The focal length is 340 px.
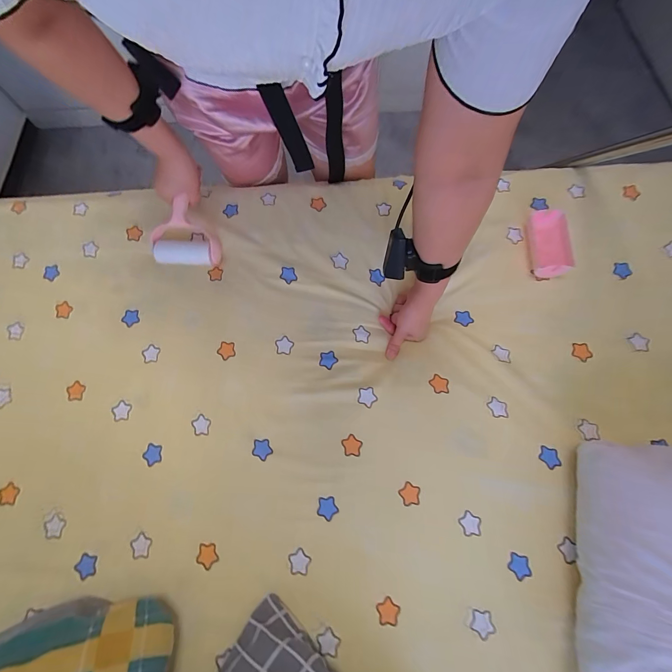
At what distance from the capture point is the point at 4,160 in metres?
1.336

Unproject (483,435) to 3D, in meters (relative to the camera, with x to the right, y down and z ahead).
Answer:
(0.221, 0.149, 0.509)

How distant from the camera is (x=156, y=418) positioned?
537 millimetres

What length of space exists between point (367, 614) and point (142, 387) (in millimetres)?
469

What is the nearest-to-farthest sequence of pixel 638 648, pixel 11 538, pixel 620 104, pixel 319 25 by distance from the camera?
pixel 319 25 → pixel 638 648 → pixel 11 538 → pixel 620 104

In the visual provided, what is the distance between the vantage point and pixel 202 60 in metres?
0.260

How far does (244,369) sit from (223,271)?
187 millimetres

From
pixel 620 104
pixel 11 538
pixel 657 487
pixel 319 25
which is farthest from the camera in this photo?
pixel 620 104

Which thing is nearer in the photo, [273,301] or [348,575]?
[348,575]

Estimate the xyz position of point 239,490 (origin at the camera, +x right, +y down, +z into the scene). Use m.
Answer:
(-0.143, 0.230, 0.503)

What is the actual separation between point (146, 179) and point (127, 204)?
0.940m

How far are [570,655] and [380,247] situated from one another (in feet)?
2.031

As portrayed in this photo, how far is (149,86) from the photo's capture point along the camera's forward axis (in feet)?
1.469

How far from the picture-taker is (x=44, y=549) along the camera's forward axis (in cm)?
48.2

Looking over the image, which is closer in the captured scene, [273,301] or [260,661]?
[260,661]

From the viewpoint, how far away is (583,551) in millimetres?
436

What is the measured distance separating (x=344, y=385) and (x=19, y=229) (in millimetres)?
699

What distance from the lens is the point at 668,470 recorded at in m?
0.433

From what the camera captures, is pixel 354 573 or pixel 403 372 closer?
pixel 354 573

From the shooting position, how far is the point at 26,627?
399 millimetres

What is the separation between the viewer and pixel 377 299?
603 mm

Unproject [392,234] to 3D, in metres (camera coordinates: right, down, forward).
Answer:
(0.081, -0.146, 0.486)

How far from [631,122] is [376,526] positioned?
1.734 metres
